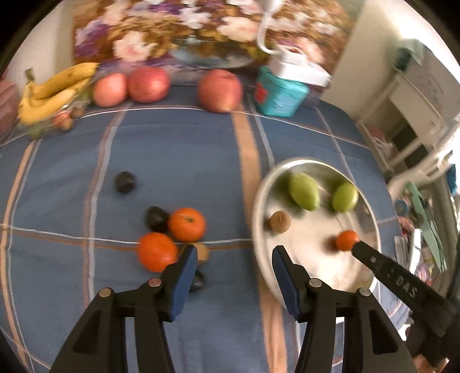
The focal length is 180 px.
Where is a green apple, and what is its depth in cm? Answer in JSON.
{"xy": [304, 192], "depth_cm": 21.0}
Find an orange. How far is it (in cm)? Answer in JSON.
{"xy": [157, 253], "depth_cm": 14.2}
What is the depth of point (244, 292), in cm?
17.1
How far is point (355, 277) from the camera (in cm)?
20.4
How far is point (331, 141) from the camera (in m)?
0.327
